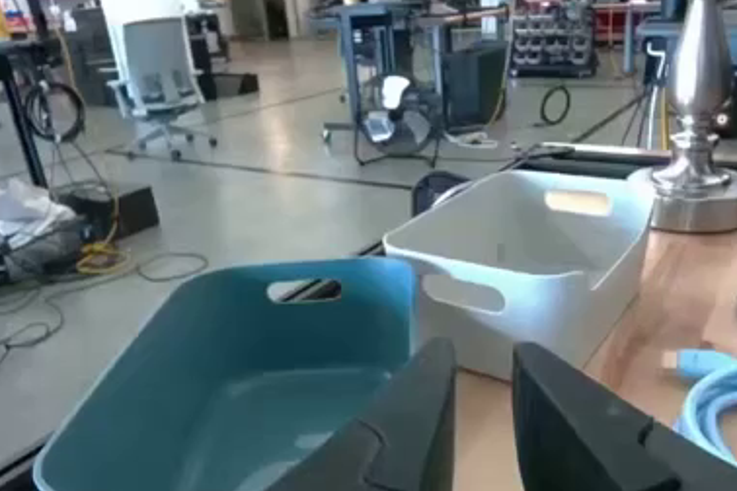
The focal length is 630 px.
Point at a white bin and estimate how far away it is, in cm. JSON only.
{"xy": [525, 252], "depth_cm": 51.4}
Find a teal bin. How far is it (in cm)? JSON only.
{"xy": [248, 371], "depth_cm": 39.6}
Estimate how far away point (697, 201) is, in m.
0.52
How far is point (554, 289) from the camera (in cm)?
35.2
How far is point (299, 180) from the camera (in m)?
3.44
